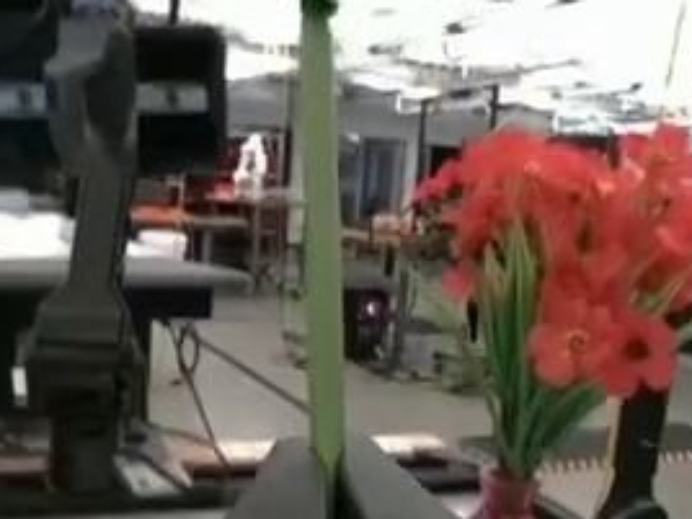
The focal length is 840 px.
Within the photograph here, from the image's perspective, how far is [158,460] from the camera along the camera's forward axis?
69.4 centimetres

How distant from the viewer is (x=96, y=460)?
2.040 ft

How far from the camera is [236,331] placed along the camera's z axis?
533.8 cm

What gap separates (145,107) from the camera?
36.5cm

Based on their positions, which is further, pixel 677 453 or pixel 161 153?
pixel 677 453

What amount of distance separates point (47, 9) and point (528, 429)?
315 mm

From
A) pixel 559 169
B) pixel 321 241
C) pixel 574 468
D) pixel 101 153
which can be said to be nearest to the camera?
pixel 321 241

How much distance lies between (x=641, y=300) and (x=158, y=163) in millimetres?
223

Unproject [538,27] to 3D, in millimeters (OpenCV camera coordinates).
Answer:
(1085, -1330, 5115)

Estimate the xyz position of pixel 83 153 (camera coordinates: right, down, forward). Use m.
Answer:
(-0.101, -0.041, 0.315)

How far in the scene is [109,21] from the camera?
0.349 meters

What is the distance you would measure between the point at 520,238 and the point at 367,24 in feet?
16.053

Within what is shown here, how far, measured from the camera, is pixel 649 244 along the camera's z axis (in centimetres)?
38.4

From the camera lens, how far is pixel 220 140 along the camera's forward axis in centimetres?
37.8

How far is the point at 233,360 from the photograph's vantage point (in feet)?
14.943

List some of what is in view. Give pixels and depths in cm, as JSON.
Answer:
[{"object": "green stem", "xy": [318, 256], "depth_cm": 10.5}]

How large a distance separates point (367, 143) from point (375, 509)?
5190 mm

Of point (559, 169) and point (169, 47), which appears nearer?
point (169, 47)
